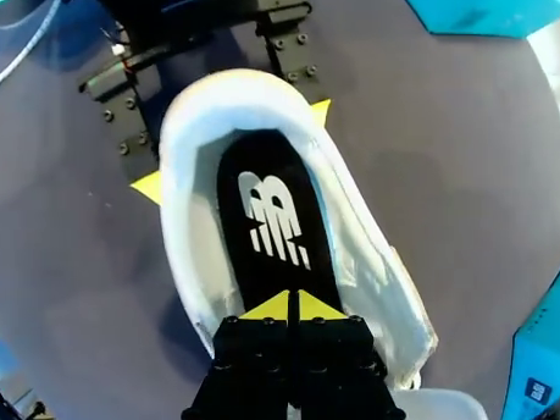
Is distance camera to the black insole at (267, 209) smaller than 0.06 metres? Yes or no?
no
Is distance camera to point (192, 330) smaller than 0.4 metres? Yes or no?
yes
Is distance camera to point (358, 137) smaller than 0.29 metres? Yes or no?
yes
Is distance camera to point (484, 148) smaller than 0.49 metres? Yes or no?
yes
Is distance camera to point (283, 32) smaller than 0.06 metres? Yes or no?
no
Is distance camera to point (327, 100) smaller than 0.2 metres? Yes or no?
yes
